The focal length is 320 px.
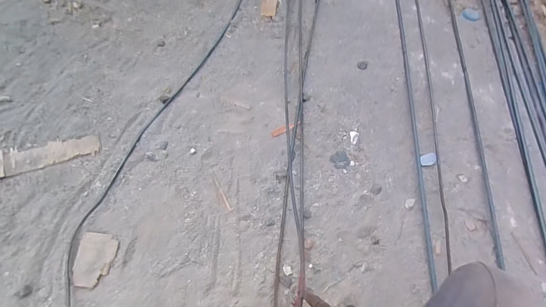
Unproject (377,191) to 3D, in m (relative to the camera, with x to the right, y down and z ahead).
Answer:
(0.246, 0.089, 0.744)

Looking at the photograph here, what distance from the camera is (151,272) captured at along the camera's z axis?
64.4 centimetres

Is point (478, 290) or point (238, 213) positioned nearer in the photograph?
point (478, 290)

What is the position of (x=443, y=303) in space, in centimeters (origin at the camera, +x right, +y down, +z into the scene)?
(23.6, 20.7, 44.0)

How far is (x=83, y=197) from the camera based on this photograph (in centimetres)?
68.8

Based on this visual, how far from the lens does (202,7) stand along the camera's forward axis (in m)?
0.888

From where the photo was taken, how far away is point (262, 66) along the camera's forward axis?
84.2cm

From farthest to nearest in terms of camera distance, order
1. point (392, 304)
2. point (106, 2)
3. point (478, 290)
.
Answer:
point (106, 2) > point (392, 304) > point (478, 290)

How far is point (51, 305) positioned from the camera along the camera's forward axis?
1.995ft

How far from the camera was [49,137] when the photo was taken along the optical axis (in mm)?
719

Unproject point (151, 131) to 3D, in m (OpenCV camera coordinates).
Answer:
(-0.289, -0.053, 0.756)

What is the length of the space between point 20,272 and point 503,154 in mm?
1100

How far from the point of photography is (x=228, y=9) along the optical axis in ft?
2.936

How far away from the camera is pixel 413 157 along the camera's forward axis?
0.773 metres

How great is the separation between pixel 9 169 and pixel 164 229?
1.166ft

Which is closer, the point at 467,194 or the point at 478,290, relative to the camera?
the point at 478,290

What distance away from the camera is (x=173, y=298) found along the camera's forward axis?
2.073 feet

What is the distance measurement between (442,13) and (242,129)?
2.312 ft

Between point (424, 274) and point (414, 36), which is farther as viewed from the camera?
point (414, 36)

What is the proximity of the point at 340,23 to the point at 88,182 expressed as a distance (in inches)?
30.18

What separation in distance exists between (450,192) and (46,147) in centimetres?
93.6

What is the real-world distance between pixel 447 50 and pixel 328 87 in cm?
36.8

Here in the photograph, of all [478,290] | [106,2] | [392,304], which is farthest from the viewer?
[106,2]
